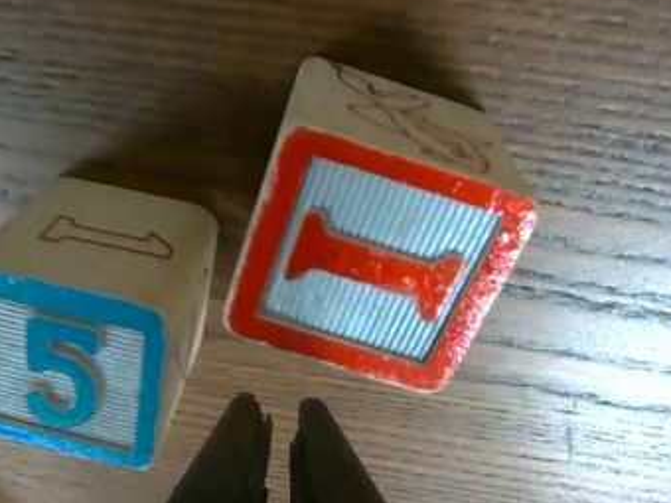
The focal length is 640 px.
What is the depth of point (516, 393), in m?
0.116
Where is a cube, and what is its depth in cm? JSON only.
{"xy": [391, 223], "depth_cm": 7.2}
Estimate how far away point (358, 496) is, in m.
0.064
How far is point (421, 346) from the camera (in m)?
0.079
